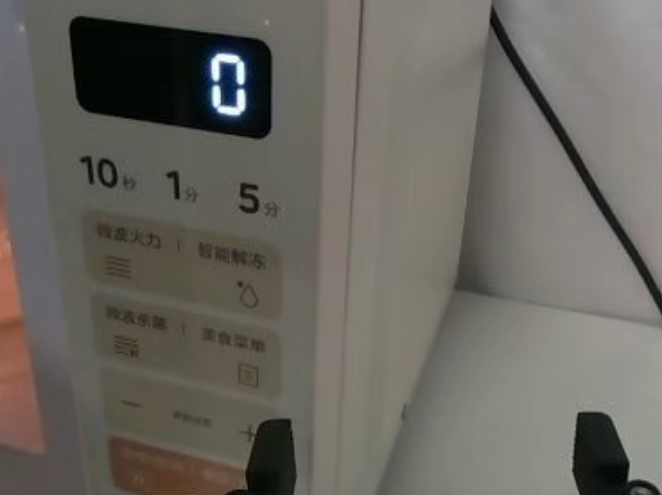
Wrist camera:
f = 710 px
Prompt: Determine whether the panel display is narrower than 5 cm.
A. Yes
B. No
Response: A

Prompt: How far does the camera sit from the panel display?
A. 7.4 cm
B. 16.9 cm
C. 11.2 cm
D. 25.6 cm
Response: B

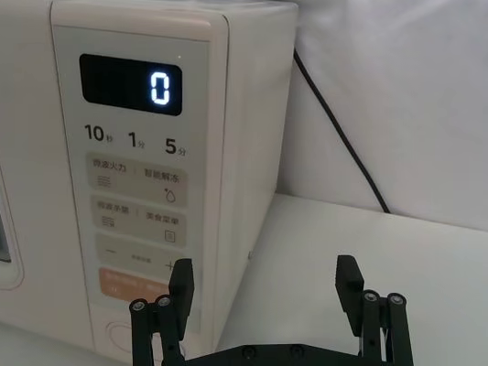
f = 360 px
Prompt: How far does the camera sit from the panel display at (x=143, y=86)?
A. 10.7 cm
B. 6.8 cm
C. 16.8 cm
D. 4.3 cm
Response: C

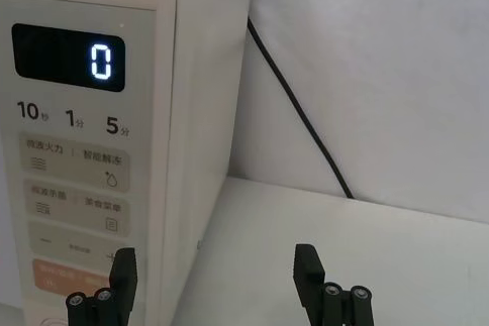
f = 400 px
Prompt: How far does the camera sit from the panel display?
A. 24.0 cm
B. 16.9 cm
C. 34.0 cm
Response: B

